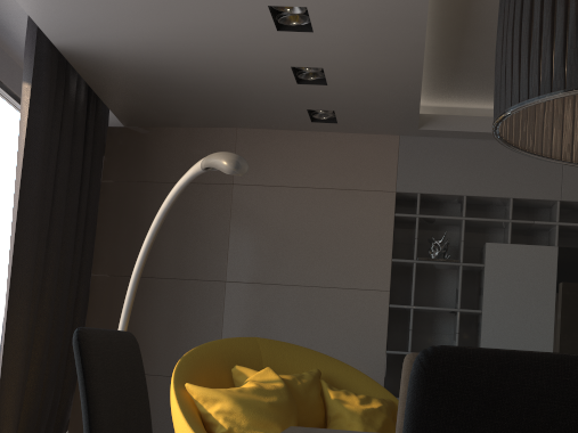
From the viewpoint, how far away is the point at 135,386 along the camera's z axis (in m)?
2.04

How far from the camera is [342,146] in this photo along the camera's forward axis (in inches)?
280

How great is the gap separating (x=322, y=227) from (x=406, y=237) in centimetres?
69

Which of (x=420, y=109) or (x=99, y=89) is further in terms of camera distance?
(x=420, y=109)

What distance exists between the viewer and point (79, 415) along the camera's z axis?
7.24 meters

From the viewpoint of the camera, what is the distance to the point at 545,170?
6.94 meters

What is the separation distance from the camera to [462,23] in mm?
5241

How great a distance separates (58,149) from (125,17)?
1.56 meters

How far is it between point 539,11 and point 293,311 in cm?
533

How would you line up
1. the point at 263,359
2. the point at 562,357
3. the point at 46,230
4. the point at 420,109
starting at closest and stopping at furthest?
the point at 562,357 < the point at 263,359 < the point at 46,230 < the point at 420,109

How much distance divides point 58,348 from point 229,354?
5.12ft

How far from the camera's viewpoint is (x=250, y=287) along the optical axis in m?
7.05

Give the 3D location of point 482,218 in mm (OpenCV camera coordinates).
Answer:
(1415, 15, 7302)

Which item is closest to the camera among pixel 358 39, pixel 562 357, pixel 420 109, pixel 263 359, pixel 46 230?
pixel 562 357

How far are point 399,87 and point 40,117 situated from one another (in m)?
2.06

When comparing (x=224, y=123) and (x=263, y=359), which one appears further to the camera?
(x=224, y=123)

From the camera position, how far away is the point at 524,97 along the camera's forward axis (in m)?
1.80

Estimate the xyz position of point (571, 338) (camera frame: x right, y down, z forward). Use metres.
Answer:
(1.05, 0.46, 3.70)

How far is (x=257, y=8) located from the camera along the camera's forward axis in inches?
184

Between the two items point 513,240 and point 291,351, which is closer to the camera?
point 291,351

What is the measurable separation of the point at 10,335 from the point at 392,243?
9.00 feet

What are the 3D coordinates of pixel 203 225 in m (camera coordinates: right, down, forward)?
(-0.61, 0.06, 7.19)

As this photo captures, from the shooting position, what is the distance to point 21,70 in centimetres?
676
